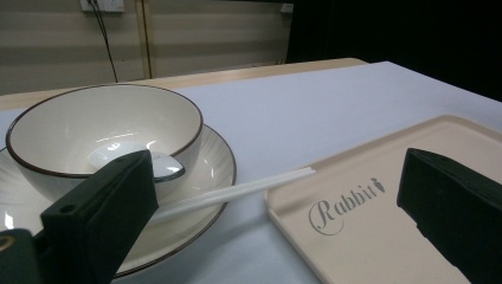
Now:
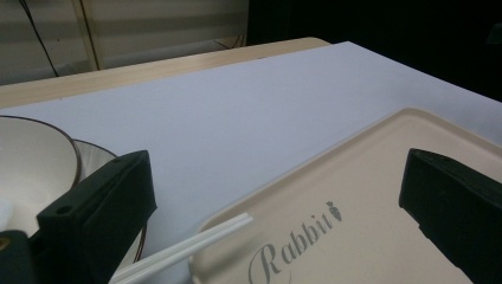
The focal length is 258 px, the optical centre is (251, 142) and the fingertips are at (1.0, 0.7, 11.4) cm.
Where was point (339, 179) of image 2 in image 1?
[381, 163]
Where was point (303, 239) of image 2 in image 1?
[352, 201]
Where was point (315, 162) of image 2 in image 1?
[360, 148]
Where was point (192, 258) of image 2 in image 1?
[266, 196]
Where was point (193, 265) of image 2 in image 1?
[267, 202]
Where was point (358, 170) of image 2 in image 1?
[398, 159]
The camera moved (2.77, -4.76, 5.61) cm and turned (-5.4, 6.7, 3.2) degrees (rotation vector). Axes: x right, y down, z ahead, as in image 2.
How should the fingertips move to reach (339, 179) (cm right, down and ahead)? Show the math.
Match in image 1: (381, 163)
Lens distortion: small
Corrected for the turn = (381, 163) rotated by (5.4, -6.7, -3.2) degrees = (345, 132)
Parallax in y = 132 - 179 = -47 px
Pixels from centre = 132 - 142 = -10 px
Depth = (focal length × move down - pixels from centre × move ahead) / parallax = (258 × (-4.76) - (-10) × 5.61) / (-47) = (-1228.08 - (-56.1)) / (-47) = -1171.98 / (-47) = 24.9 cm
Right of the camera = (x - centre x) × depth / focal length = (339 - 251) × 24.9 / 258 = 8.5 cm
Down from the camera = (y - centre y) × depth / focal length = (179 - 142) × 24.9 / 258 = 3.6 cm
Offset = (right, down, depth) - fingertips = (8.5, 3.6, 24.9) - (1.0, 0.7, 11.4) = (7.5, 2.9, 13.5) cm
Is that point where the fingertips would close? no
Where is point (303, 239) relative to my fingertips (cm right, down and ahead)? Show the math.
Match in image 1: (352, 201)
Lens distortion: small
Corrected for the turn = (352, 201) rotated by (5.4, -6.7, -3.2) degrees = (320, 170)
Parallax in y = 170 - 239 = -69 px
Pixels from centre = 170 - 142 = 28 px
Depth = (focal length × move down - pixels from centre × move ahead) / parallax = (258 × (-4.76) - 28 × 5.61) / (-69) = (-1228.08 - 157.08) / (-69) = -1385.16 / (-69) = 20.1 cm
Right of the camera ≈ 4.1 cm
Down from the camera ≈ 7.7 cm
Offset = (right, down, depth) - fingertips = (4.1, 7.7, 20.1) - (1.0, 0.7, 11.4) = (3.1, 7.0, 8.7) cm
Is that point where the fingertips would close? no
